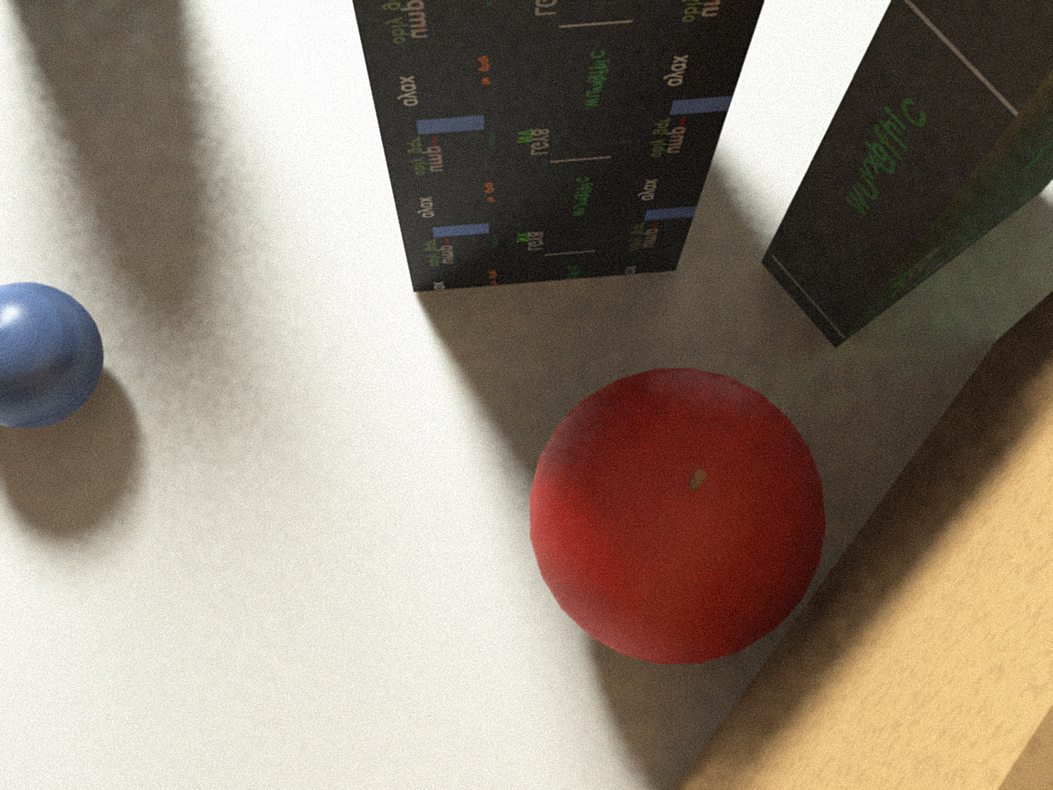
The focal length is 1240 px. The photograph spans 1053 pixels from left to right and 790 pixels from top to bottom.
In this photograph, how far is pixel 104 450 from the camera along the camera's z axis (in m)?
0.351

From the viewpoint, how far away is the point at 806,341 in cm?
36.2

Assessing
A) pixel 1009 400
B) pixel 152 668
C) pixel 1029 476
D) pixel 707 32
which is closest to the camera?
pixel 1029 476

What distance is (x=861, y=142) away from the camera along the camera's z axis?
0.282 meters

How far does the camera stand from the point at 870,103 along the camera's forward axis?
269 millimetres

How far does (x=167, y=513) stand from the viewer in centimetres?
34.6

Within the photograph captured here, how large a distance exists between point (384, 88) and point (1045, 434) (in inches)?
5.63

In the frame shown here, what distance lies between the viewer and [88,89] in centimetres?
38.3

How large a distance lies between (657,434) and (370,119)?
0.155 meters

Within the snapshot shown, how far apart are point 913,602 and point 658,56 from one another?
11.9 centimetres

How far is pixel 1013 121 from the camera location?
23.5 cm

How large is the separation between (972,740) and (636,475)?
0.152 meters

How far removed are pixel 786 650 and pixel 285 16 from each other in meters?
0.245

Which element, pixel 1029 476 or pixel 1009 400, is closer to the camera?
pixel 1029 476

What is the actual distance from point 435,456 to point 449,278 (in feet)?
0.168

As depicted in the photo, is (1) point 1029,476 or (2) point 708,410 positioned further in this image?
(2) point 708,410

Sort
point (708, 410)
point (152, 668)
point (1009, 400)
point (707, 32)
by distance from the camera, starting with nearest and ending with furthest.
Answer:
point (707, 32) < point (1009, 400) < point (708, 410) < point (152, 668)

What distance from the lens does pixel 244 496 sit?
348mm

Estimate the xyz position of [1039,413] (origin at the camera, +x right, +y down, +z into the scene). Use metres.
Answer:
(0.093, 0.003, 0.226)

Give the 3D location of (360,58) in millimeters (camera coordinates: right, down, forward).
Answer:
(-52, -105, 387)

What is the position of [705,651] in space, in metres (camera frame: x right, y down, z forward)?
(0.042, 0.060, 0.293)

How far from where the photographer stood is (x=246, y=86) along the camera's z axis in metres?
0.384

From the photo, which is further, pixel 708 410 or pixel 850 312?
pixel 850 312
